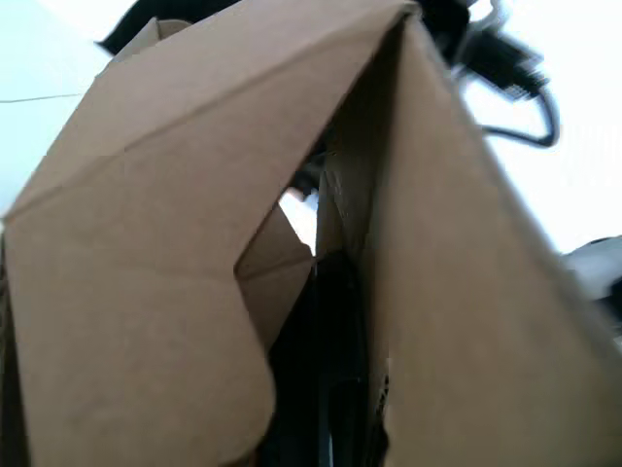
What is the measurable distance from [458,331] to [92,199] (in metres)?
0.044

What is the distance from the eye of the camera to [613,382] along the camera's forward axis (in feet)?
0.099

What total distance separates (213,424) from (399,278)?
32 millimetres

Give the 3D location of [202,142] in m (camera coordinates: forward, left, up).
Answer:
(0.048, 0.014, 0.011)

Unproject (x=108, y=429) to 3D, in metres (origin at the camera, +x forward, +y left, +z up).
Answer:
(0.050, 0.027, -0.026)

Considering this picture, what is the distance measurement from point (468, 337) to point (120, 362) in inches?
1.73

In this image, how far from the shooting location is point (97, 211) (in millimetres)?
46

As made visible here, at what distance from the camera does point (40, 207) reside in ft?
0.145

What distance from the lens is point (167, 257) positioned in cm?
4.9

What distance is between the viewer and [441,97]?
4.1 centimetres

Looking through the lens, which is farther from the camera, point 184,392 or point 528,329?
point 184,392

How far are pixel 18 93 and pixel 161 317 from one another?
21.48 inches

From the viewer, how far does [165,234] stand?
4.8 centimetres

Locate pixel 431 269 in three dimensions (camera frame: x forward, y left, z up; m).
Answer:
(0.043, -0.013, -0.004)

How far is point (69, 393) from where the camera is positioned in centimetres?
4.9

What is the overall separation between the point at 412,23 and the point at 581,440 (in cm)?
4.5

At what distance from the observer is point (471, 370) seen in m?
0.037

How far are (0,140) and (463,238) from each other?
0.466 meters

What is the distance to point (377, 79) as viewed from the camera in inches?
2.09
